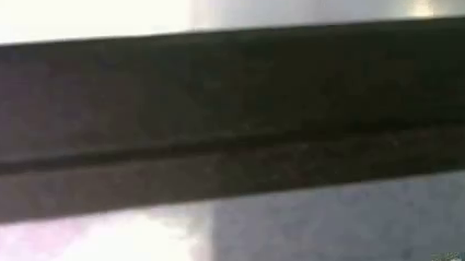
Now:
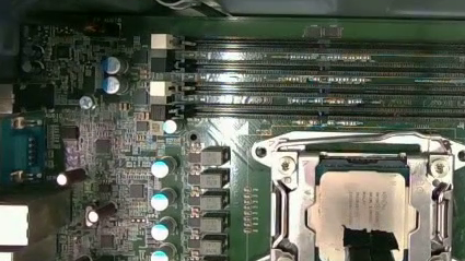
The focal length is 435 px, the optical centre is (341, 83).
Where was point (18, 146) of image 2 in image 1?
out of view
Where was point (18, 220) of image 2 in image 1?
out of view
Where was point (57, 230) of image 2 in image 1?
out of view
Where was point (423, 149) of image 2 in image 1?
out of view
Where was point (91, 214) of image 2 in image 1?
out of view
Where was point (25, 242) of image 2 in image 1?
out of view
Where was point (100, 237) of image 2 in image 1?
out of view
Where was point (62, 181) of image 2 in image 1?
out of view
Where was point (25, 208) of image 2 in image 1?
out of view
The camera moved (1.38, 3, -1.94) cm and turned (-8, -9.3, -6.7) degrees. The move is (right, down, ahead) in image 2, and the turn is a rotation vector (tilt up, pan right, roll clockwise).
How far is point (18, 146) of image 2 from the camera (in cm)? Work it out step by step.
Same point in image 1: out of view, so can't triangulate
Depth by eye ~ 19.4 cm
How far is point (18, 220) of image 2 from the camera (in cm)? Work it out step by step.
Same point in image 1: out of view, so can't triangulate
Depth by eye ~ 17.6 cm
